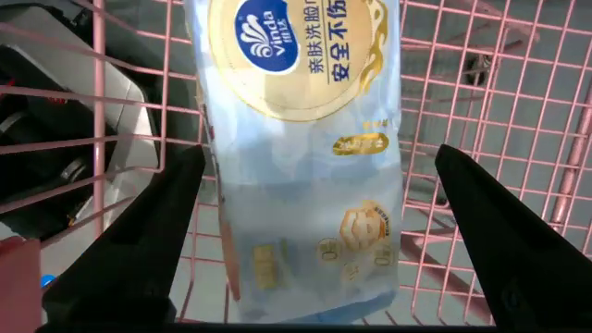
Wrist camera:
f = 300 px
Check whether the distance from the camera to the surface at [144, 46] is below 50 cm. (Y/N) N
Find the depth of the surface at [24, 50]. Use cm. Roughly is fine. The surface at [24, 50] sits about 57 cm away.
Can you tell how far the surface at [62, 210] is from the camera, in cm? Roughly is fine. That's 74 cm.
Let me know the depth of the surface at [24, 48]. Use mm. It's roughly 569 mm from the lens.
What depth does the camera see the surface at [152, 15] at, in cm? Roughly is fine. About 78 cm.
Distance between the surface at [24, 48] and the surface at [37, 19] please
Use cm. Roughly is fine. 6 cm or so.
